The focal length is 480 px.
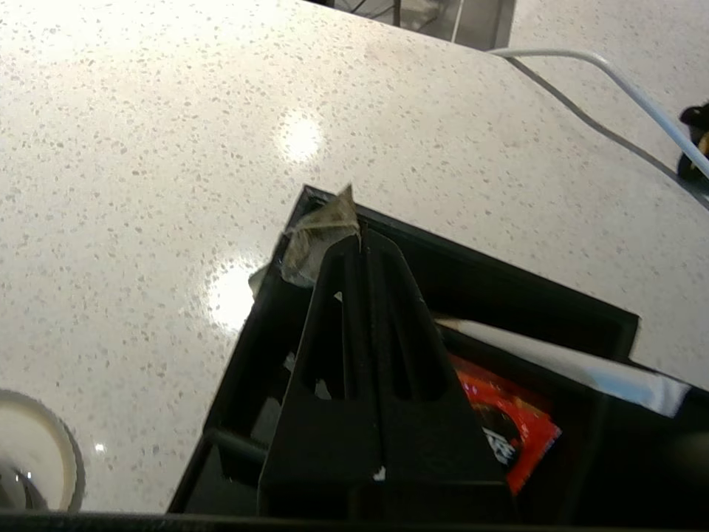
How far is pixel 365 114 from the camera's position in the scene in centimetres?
34.9

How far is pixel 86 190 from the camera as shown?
295 mm

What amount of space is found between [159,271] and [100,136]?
0.107 meters

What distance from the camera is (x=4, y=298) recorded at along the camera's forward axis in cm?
26.5

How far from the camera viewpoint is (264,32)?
0.357 meters

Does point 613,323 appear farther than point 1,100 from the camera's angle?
No

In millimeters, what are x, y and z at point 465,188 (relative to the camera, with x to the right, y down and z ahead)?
(78, -55, 344)

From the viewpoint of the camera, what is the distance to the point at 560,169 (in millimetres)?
361

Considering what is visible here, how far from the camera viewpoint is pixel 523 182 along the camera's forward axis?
35.3cm

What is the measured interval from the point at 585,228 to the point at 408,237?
7.40 inches

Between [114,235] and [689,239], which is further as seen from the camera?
[689,239]

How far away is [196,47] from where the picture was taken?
13.57 inches

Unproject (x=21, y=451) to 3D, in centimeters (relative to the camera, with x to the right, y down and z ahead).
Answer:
(-17.6, 9.8, 23.8)

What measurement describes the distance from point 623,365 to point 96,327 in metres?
0.275

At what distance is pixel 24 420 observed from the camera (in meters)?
0.243

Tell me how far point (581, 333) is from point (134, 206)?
0.876ft

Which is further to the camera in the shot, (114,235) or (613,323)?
(114,235)

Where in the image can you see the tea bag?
[318, 232]
